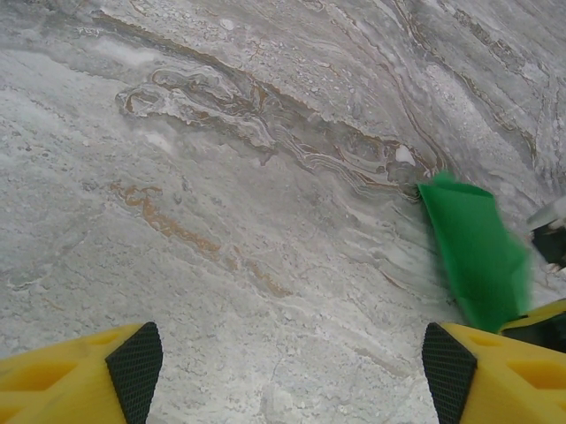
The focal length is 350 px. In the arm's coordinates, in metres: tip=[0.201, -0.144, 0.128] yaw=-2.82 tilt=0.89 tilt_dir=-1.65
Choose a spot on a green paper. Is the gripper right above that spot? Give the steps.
Green paper: pixel (478, 251)
Going straight down, the gripper lands at: (202, 340)
Gap right in the image ≈ 0.218 m
Gap up in the image ≈ 0.070 m
Image right, in the arm's axes = (cos(yaw), sin(yaw)) = (cos(-2.82), sin(-2.82)) = (-0.949, -0.316)
Image up, in the arm's axes = (-sin(yaw), cos(yaw)) = (0.316, -0.949)
Move = gap right × image right + gap up × image up = 0.218 × (-0.949, -0.316) + 0.070 × (0.316, -0.949) = (-0.185, -0.135) m
New position = tip + move = (0.201, -0.144) + (-0.185, -0.135) = (0.016, -0.279) m
Length of the move = √((-0.185)² + (-0.135)²) = 0.229 m
Lined up (within 0.02 m)? 0.229 ≥ 0.02, so no
